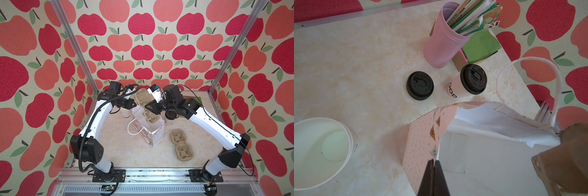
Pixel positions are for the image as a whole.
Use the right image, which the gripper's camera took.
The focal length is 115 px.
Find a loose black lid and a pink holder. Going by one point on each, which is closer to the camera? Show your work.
Loose black lid: at (420, 85), depth ~ 35.9 cm
Pink holder: at (442, 42), depth ~ 32.2 cm
Comparison: 32.2 < 35.9
Closer: pink holder
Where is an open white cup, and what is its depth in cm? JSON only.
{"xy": [311, 152], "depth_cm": 21.0}
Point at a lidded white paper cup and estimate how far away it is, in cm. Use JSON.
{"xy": [467, 83], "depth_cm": 32.3}
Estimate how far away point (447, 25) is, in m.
0.283
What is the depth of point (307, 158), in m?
0.199
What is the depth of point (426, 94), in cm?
36.5
